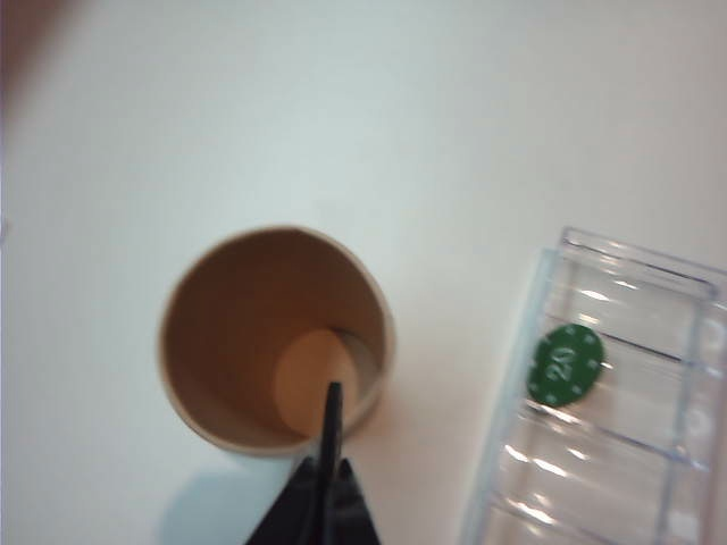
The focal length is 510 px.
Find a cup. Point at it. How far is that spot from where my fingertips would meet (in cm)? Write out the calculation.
Where the fingertips would meet: pixel (322, 480), depth ≈ 9.5 cm
Cup: pixel (278, 315), depth ≈ 21.3 cm
Forward = object depth − fingertip depth = 21.3 − 9.5 = 11.8 cm
Right of the fingertips ≈ -3.0 cm
Down from the fingertips ≈ -2.1 cm
Distance = √(forward² + right² + down²) = √(11.8² + (-3.0)² + (-2.1)²) = 12.4 cm
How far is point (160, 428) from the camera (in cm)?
25.0
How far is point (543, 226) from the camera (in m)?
0.270
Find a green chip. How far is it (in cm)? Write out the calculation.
Pixel: (569, 354)
Edges: (555, 406), (577, 325)
Size in the image = √((577 − 555)² + (406 − 325)²) = 84 px
Actual size ≈ 3.6 cm
Distance = focal length × actual size ÷ size in the image = 510 × 3.6 ÷ 84 = 21.9 cm
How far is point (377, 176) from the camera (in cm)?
29.2
